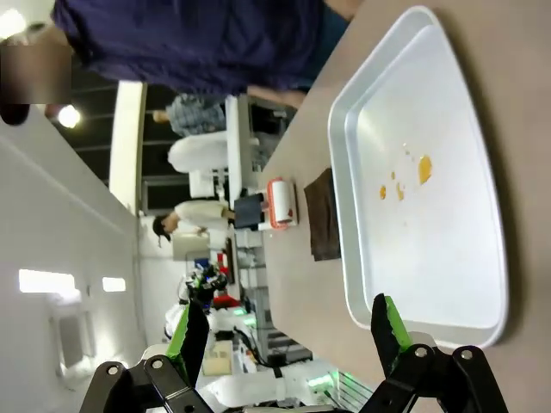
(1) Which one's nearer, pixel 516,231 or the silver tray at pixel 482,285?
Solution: Pixel 516,231
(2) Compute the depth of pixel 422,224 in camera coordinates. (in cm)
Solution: About 33.7 cm
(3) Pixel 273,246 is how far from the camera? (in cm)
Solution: About 111.0 cm
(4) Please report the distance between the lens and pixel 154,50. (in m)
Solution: About 0.607 m
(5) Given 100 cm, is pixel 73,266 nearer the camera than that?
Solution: No
